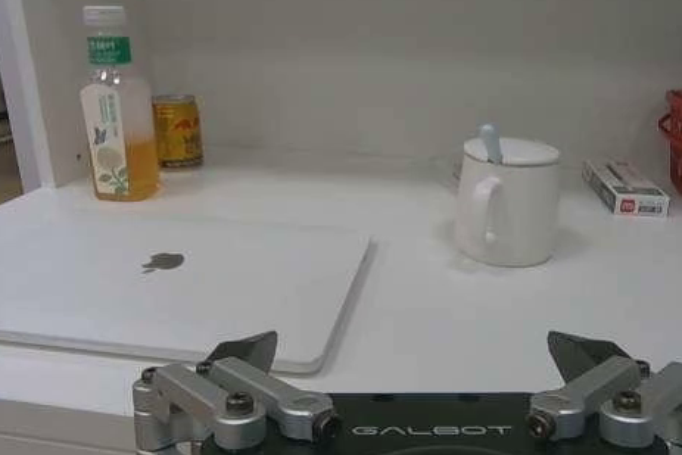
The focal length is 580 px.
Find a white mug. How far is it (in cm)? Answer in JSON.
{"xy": [505, 202], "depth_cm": 48.0}
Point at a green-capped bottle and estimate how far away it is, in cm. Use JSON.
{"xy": [117, 106], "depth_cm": 58.9}
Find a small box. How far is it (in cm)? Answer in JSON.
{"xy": [623, 189], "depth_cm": 64.0}
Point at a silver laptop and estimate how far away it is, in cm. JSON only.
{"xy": [146, 284], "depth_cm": 43.0}
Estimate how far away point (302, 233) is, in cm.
52.7
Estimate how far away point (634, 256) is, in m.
0.53
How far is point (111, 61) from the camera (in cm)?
58.8
